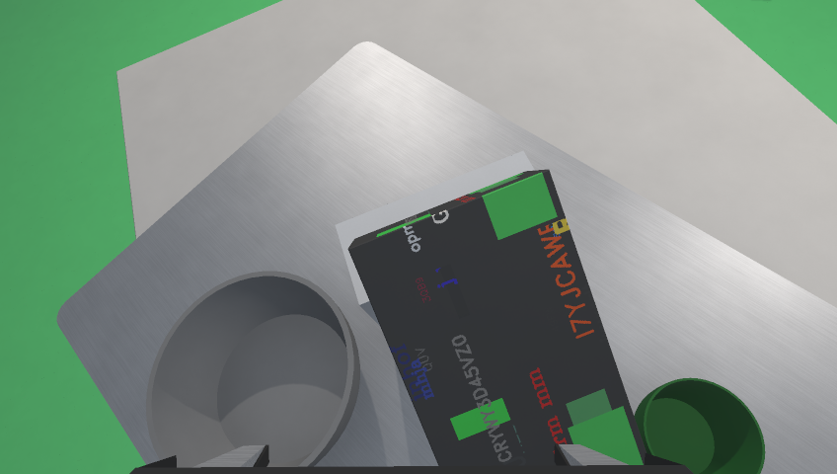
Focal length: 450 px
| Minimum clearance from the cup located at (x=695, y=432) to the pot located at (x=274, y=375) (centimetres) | 16.7 |
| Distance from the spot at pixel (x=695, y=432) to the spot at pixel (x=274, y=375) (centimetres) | 28.8 |
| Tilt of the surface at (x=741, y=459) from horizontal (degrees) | 85 |
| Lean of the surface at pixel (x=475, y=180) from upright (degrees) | 90 |
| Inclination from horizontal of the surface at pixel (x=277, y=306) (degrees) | 69 |
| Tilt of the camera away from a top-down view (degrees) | 27 |
